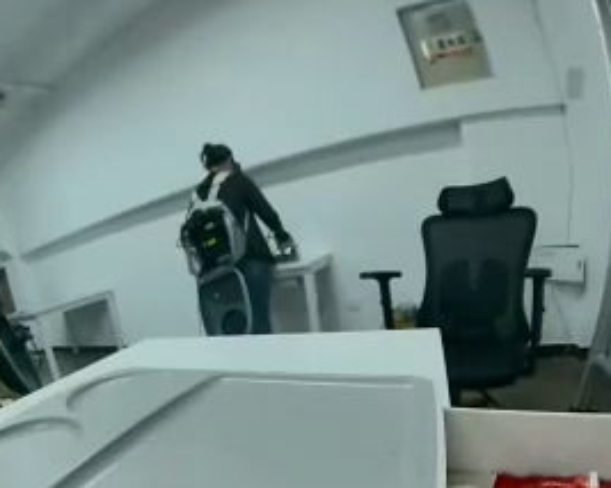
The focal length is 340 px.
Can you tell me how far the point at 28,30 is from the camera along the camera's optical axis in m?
2.243

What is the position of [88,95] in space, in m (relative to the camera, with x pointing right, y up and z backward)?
(-1.880, 1.537, -2.843)

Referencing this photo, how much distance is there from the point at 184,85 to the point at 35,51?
4.942 feet

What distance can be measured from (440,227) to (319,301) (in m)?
1.135

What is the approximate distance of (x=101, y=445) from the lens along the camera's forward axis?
0.128 metres

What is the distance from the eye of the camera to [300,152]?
2496mm

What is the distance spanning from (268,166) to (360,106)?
740mm

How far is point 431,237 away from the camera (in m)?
1.780

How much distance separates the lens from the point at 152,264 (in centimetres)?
296.0

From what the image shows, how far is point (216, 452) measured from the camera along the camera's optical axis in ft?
0.442

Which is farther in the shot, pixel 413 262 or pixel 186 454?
pixel 413 262

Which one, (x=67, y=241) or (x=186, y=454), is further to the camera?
(x=67, y=241)

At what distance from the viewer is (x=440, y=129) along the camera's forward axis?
2.361 meters

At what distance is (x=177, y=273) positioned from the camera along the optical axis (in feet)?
9.507

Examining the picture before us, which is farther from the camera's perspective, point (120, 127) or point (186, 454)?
point (120, 127)

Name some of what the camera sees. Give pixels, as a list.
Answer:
- wall notice [442,40]

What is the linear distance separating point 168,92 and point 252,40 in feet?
2.544

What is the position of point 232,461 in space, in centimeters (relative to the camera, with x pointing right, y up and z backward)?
(-2.6, -9.3, -12.8)
